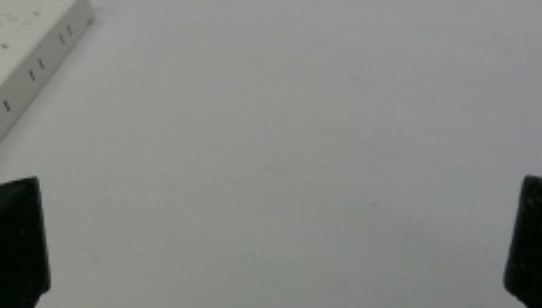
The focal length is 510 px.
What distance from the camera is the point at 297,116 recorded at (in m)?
0.27

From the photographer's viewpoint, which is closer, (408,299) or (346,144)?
(408,299)

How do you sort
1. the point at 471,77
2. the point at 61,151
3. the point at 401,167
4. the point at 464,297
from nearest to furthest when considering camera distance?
the point at 464,297, the point at 401,167, the point at 61,151, the point at 471,77

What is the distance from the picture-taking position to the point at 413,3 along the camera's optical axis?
357 millimetres

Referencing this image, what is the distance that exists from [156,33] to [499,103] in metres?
0.22

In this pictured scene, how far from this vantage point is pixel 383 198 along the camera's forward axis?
0.22m

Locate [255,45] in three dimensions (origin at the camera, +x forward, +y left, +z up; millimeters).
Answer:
(328, 10, 71)

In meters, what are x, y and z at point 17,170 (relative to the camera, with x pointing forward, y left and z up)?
(0.248, 0.130, -0.008)

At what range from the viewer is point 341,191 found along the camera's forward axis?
8.82 inches

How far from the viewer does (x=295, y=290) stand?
186 mm

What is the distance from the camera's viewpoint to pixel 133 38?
348 millimetres

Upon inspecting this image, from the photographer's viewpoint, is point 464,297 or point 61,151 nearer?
point 464,297

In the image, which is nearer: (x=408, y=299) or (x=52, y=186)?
(x=408, y=299)

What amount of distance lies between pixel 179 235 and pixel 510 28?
0.795 feet

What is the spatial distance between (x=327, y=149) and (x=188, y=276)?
0.09 m

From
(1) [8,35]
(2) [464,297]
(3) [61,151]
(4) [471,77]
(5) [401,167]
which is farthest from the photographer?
(1) [8,35]

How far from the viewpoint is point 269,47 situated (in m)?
0.32

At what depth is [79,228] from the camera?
215 millimetres

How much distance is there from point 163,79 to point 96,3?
0.464 ft

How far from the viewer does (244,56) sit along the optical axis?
1.042 ft

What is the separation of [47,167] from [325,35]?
0.621 feet

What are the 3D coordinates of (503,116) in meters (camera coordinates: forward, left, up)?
(0.256, -0.113, 0.018)

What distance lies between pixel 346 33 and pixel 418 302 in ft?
0.65
